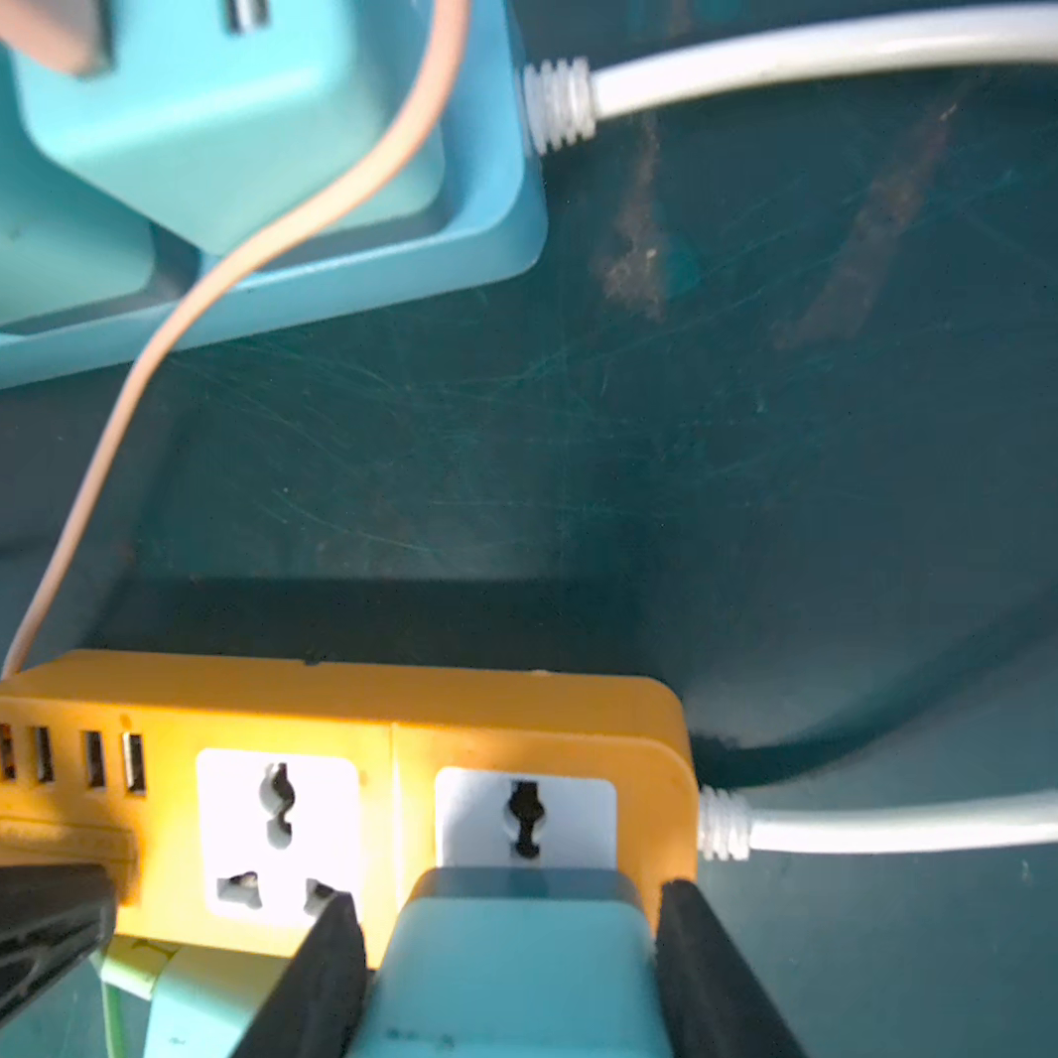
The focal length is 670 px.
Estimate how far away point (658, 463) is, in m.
0.144
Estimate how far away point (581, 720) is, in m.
0.126
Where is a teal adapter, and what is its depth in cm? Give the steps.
Pixel: (243, 96)
Edges: (28, 128), (385, 128)
Size in the image = 385 - 28 = 357 px
Actual size ~ 4.1 cm
Depth = focal length * actual size / size in the image = 670 * 4.1 / 357 = 7.7 cm
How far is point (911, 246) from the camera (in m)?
0.131
